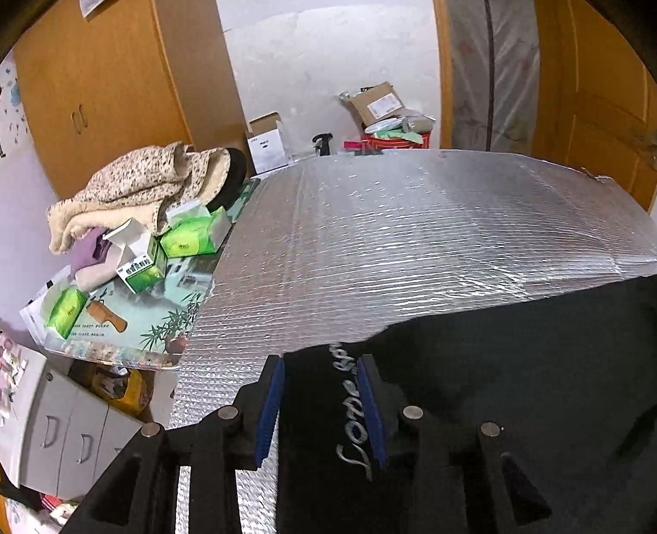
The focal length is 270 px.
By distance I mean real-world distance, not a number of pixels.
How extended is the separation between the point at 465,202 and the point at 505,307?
0.168m

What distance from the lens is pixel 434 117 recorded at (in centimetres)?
107.7

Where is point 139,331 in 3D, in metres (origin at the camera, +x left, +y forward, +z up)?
(0.334, 0.369, -0.106)

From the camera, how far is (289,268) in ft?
0.768

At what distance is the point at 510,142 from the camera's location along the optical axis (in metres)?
1.320

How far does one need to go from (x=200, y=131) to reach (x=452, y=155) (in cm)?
75.8

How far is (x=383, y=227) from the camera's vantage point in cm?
25.6

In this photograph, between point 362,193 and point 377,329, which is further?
point 362,193

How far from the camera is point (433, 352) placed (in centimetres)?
13.8

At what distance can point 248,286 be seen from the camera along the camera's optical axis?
0.228 metres

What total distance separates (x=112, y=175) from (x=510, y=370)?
78.0 cm

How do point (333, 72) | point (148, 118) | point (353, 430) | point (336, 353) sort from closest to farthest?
1. point (353, 430)
2. point (336, 353)
3. point (148, 118)
4. point (333, 72)

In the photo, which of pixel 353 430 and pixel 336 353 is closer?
pixel 353 430

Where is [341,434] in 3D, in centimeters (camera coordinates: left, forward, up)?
(-0.7, 11.1, -8.2)

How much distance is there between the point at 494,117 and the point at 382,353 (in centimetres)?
180.7

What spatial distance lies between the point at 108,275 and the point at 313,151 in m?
1.062

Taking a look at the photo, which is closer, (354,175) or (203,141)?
(354,175)

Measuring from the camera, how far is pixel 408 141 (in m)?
0.926

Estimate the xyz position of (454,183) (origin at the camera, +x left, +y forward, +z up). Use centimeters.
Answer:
(-16.8, 31.4, 11.5)

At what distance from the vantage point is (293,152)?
1.231 m

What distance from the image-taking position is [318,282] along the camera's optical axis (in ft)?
0.709

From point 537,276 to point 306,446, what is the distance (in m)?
0.231

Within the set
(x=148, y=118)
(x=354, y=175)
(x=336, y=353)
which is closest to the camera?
(x=336, y=353)
